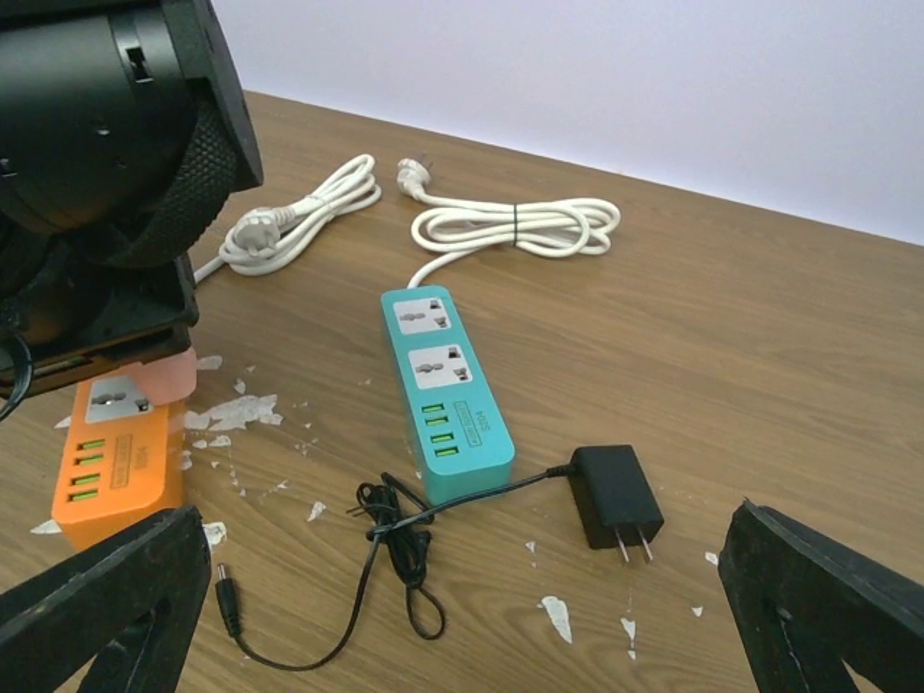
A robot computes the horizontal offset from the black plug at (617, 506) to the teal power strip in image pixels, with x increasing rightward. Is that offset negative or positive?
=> Negative.
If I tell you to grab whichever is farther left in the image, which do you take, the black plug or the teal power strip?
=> The teal power strip.
